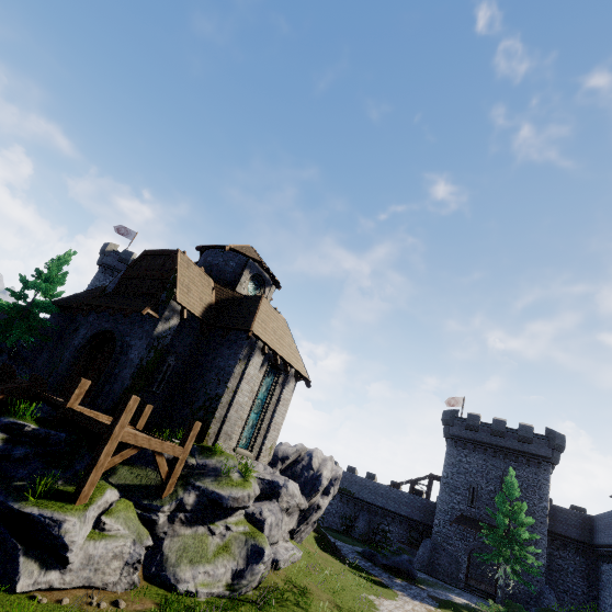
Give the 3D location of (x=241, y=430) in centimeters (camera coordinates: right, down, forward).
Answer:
(-335, 651, 1778)

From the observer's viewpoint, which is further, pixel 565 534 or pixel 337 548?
pixel 565 534

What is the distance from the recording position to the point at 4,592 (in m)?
7.64

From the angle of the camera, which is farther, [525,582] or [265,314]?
[525,582]

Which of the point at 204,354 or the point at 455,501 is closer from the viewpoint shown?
the point at 204,354

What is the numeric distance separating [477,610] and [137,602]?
2720 cm

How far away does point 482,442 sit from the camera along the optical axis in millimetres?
38483

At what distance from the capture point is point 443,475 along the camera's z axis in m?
38.7

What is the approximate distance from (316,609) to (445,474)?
3051cm

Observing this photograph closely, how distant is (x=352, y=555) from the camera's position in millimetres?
26648

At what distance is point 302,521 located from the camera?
19.4 metres

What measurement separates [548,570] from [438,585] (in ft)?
42.1

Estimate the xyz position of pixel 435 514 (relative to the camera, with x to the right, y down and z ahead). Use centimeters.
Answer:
(1400, 2279, 3708)

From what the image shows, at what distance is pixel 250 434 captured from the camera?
18694 millimetres

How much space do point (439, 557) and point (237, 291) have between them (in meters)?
34.5

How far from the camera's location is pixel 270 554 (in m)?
13.2

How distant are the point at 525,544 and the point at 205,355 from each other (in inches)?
1428

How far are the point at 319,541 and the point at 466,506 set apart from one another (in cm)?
1943

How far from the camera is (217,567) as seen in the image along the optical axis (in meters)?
11.7

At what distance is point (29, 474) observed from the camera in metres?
9.72

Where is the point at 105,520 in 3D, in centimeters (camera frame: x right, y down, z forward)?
(-594, 639, 999)

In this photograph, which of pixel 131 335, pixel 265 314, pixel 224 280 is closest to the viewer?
pixel 131 335

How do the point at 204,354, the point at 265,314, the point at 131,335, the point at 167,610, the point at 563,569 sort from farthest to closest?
the point at 563,569 > the point at 265,314 > the point at 204,354 > the point at 131,335 > the point at 167,610
